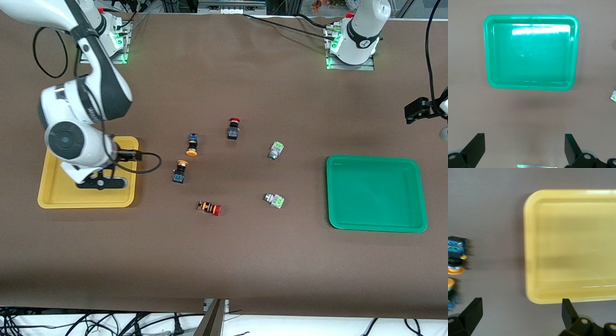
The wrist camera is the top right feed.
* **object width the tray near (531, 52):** 327 mm
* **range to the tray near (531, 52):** 510 mm
